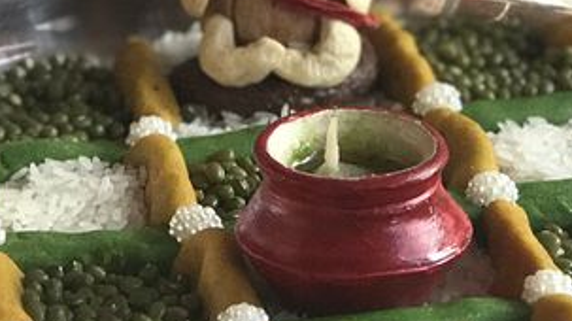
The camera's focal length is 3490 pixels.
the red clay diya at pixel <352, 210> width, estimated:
5.0 cm
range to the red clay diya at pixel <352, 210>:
77.1 cm
